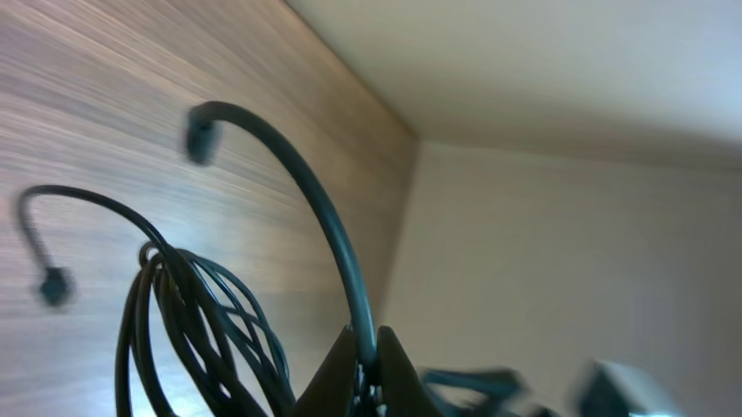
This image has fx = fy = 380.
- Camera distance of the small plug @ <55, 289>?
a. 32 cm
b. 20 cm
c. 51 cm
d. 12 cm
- a.
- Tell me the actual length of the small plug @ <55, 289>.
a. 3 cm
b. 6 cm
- a.
